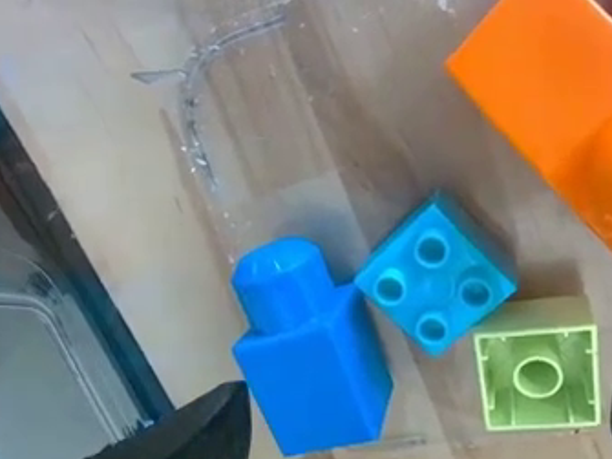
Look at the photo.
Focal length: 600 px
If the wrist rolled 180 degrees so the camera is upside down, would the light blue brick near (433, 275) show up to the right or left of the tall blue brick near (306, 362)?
left

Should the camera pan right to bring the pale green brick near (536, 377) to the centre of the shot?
yes

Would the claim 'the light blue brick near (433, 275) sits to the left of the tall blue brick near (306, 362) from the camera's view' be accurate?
no

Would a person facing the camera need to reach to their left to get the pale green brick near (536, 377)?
yes

